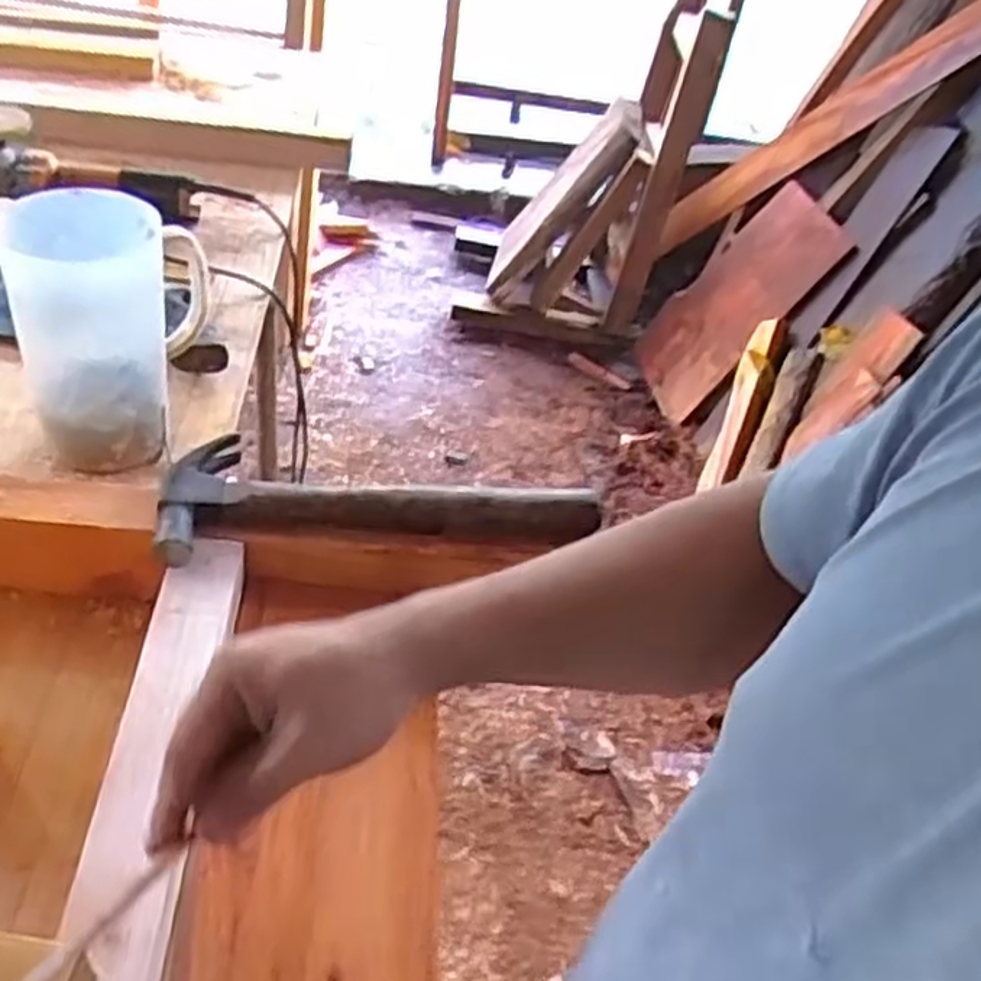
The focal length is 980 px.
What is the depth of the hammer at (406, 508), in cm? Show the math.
Edges: (158, 517), (602, 494)
Real span across the view: about 35.0 cm
Span in the image = sqrt((602 - 158)^2 + (517 - 494)^2) = 445 px
Distance = focal length * real span / span in the image = 980 * 35.0 / 445 = 77.1 cm
